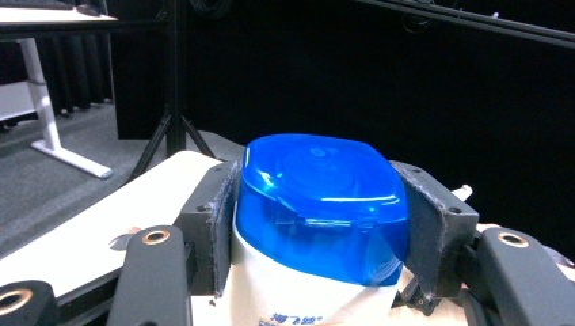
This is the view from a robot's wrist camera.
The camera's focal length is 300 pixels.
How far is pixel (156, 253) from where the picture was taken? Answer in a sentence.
Measured from the camera, pixel (156, 253) is 6.1 centimetres away.
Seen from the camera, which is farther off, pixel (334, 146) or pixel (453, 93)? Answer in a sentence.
Comparing pixel (334, 146) with pixel (453, 93), the object at greater depth is pixel (453, 93).
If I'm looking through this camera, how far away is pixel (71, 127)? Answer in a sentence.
Pixel (71, 127) is at a depth of 180.2 centimetres.
